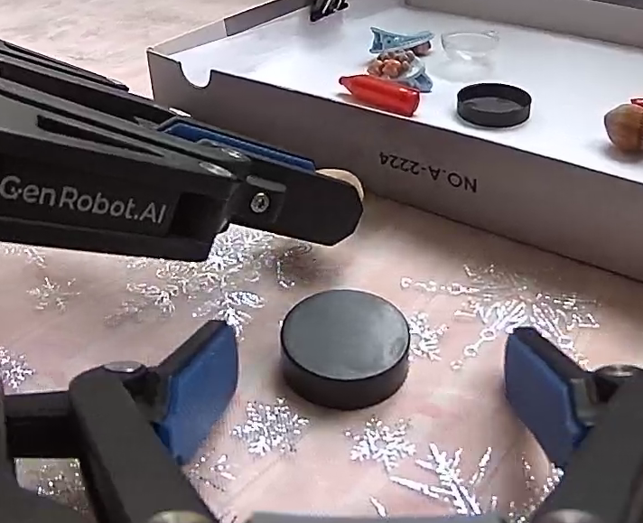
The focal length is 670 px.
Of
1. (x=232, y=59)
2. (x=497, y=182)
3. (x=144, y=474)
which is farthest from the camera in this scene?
(x=232, y=59)

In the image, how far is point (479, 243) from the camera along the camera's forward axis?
8.42 inches

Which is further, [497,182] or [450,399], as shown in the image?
[497,182]

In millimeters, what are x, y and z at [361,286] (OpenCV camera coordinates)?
(12, 8, 201)

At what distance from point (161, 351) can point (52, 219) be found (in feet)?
0.267

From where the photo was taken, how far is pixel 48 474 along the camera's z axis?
0.138m

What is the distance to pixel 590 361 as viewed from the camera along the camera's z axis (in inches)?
6.63

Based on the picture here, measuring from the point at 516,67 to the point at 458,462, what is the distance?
248 millimetres

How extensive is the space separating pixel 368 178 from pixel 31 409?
16.8 centimetres

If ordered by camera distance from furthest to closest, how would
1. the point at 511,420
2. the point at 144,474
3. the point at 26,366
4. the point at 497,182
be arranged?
the point at 497,182 → the point at 26,366 → the point at 511,420 → the point at 144,474

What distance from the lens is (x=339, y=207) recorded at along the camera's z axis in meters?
0.183

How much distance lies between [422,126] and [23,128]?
5.43 inches

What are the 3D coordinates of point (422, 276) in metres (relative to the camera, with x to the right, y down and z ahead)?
(0.030, 0.005, 0.203)

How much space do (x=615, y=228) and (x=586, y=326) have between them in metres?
0.031

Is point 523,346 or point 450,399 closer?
point 523,346

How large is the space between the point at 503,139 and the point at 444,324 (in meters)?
0.115

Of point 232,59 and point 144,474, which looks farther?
point 232,59

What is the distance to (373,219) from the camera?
230 millimetres

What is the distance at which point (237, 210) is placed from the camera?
0.524ft

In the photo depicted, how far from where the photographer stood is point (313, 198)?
0.176m

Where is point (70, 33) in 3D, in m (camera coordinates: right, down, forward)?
(-0.183, -0.158, 0.441)

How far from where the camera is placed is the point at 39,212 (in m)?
0.107

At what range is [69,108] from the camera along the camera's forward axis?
13.0 centimetres
